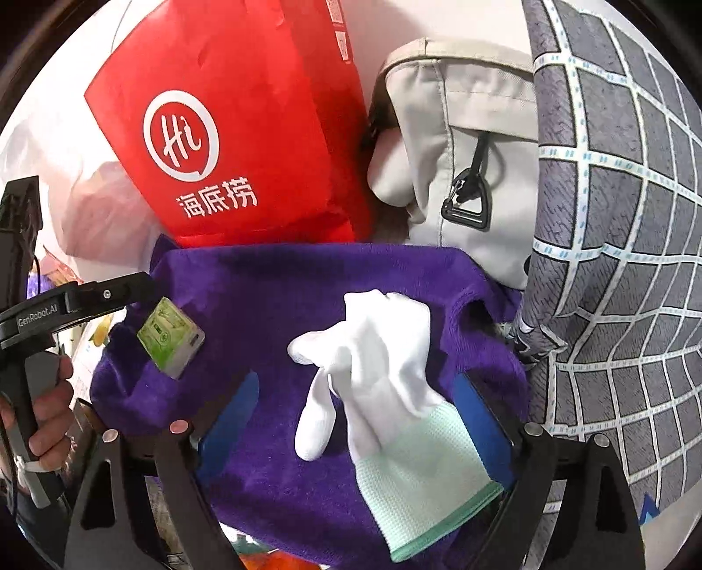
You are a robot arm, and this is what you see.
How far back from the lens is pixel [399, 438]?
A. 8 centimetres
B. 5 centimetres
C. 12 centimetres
C

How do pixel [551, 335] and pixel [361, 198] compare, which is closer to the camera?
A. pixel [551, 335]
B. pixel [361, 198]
A

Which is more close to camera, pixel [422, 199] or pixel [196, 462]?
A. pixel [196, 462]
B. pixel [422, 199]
A

